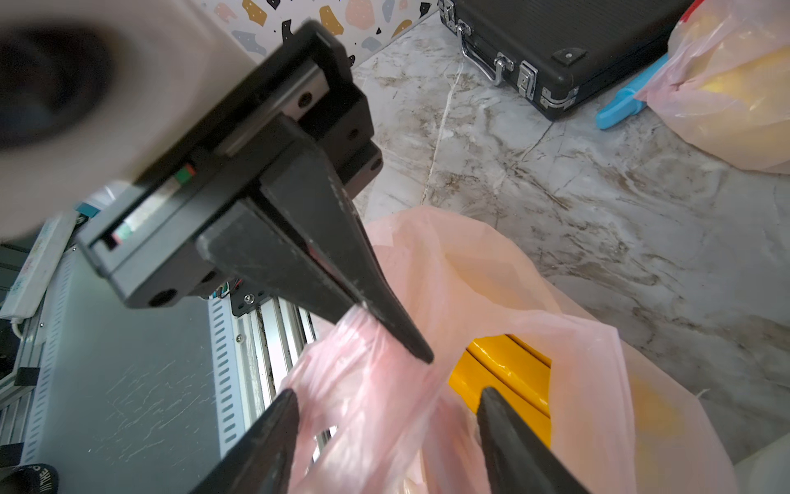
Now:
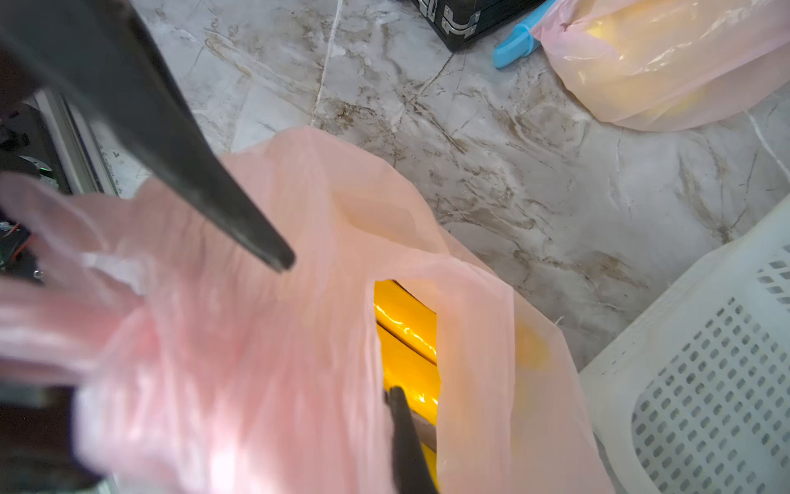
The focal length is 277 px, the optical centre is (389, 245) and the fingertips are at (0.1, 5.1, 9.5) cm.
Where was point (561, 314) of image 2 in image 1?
[705, 386]
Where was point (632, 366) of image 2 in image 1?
out of view
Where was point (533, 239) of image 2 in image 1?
[656, 297]
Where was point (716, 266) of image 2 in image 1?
out of view
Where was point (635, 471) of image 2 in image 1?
out of view
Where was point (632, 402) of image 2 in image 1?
out of view
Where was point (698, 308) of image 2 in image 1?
out of view
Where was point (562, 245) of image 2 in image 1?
[698, 306]
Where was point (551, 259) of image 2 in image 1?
[684, 320]
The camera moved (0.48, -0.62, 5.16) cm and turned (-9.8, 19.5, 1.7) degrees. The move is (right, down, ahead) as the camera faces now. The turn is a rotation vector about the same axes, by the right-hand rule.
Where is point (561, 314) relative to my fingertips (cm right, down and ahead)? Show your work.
In image 1: (705, 386)
Lens distortion: small
Without the rotation = (705, 386) rotated by (9.8, -19.5, -1.7) degrees = (536, 299)
Parallax in x = 536 - 561 = -25 px
Pixels from centre = 536 - 389 = 147 px
Depth = (focal length · move right - pixels from centre · move ahead) / parallax = (277 · 0.48 - 147 · 5.16) / (-25) = (132.96 - 758.52) / (-25) = -625.56 / (-25) = 25.0 cm
Right of the camera ≈ 15.6 cm
Down from the camera ≈ 5.8 cm
From the fingertips = (right, down, depth) - fingertips = (15.6, 5.8, 25.0) - (0.1, 5.1, 9.5) = (15.5, 0.7, 15.5) cm
Would closing now pinch that exact spot? no
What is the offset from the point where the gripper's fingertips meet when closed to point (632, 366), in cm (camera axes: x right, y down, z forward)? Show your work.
In image 1: out of view, so can't triangulate
Depth ≈ 15.4 cm
Right of the camera ≈ 13.6 cm
Down from the camera ≈ 6.3 cm
From the fingertips = (right, down, depth) - fingertips = (13.6, 6.3, 15.4) - (0.1, 5.1, 9.5) = (13.5, 1.2, 5.9) cm
Would closing now pinch that exact spot? no
